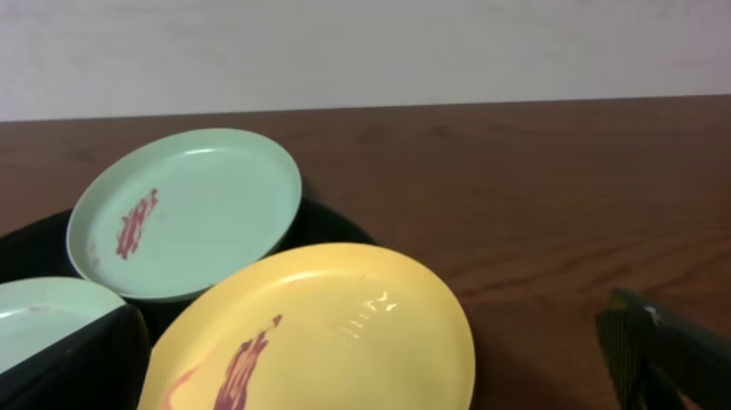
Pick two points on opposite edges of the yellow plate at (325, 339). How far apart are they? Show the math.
Actual span ≈ 17.6 cm
Edge pixels: (165, 334), (470, 334)
Apparent span = 470 - 165 = 305 px
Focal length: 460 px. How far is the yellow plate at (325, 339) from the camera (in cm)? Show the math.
Distance from the camera = focal length * actual span / apparent span = 460 * 17.6 / 305 = 26.5 cm
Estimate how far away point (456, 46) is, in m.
0.56
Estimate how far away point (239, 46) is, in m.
0.56
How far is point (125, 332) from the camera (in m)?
0.09
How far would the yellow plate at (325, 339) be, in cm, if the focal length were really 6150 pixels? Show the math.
Distance from the camera = focal length * actual span / apparent span = 6150 * 17.6 / 305 = 354.9 cm
